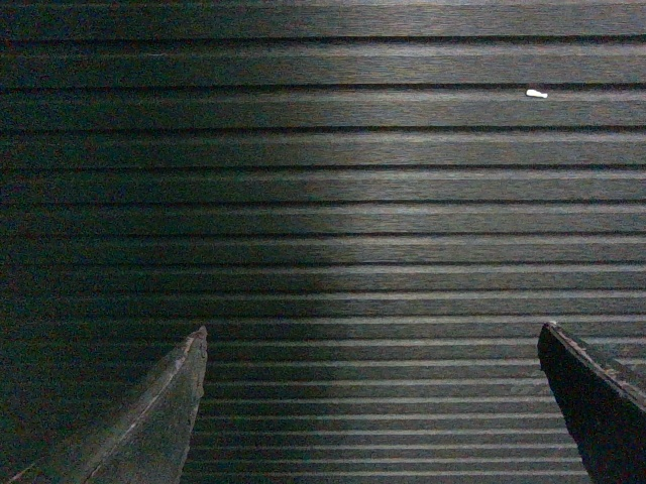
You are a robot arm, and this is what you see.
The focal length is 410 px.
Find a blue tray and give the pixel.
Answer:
Can't see any blue tray.
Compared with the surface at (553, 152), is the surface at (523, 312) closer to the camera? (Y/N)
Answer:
N.
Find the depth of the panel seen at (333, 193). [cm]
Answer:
Approximately 25 centimetres.
